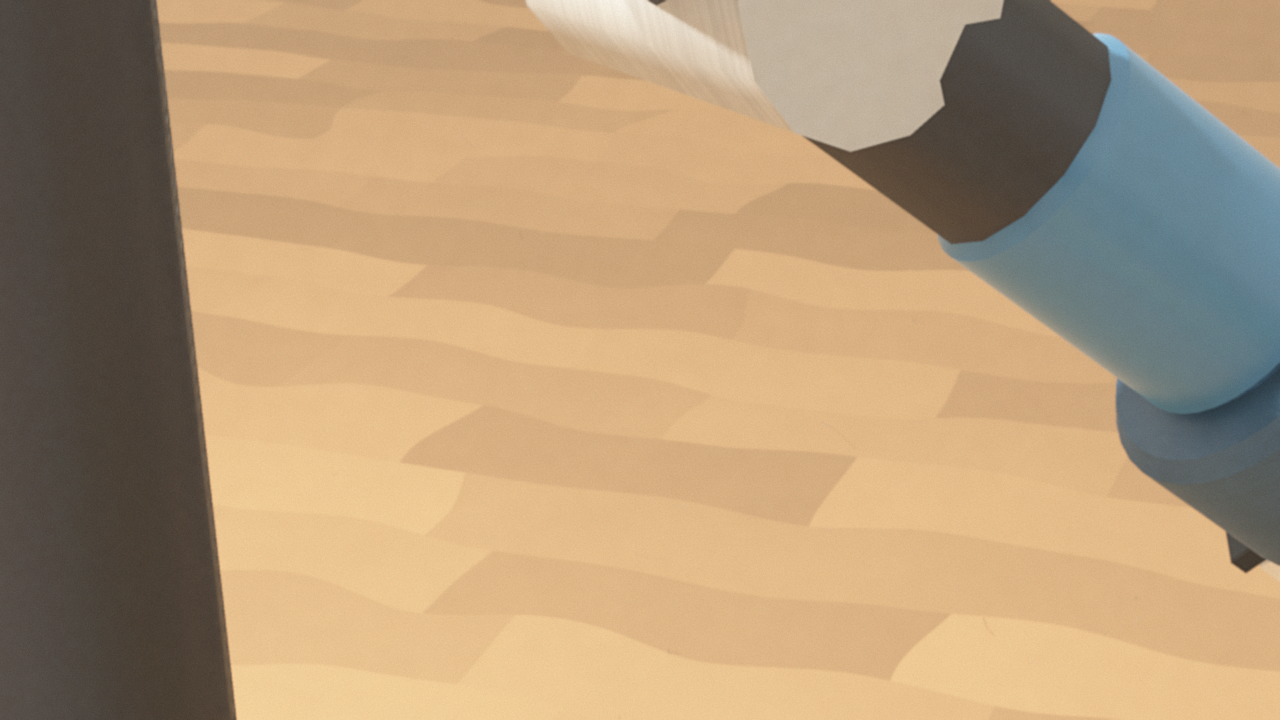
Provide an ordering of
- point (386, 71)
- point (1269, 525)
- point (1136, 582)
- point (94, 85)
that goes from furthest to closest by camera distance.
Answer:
point (386, 71), point (1136, 582), point (1269, 525), point (94, 85)

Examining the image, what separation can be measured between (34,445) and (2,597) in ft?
0.060

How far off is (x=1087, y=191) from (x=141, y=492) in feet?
0.788

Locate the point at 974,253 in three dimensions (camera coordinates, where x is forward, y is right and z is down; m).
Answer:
(0.465, 0.067, -0.021)

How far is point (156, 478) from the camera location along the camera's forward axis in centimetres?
26.3

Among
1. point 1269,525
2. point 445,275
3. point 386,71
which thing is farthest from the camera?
point 386,71

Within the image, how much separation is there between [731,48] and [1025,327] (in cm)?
67.5

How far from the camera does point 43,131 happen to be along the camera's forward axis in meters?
0.240

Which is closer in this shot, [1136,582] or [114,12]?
[114,12]

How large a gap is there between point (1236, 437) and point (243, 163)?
92.1cm

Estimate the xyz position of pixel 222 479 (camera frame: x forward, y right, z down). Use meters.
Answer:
(0.936, -0.168, 0.048)

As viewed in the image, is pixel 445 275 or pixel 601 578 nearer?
pixel 601 578

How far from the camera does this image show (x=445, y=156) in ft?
4.336

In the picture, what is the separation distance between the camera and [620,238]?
1.188m

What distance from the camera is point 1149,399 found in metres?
0.493

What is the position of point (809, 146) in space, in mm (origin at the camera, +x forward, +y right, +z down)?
(1323, 96, -121)

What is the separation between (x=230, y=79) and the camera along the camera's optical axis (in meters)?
1.480

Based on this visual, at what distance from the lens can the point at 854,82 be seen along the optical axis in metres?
0.424

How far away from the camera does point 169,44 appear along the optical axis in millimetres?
1563

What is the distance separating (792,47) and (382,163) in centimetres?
91.8

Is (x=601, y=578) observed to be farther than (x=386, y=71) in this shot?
No

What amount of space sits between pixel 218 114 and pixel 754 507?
2.047 feet

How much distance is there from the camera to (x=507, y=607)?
2.731 ft
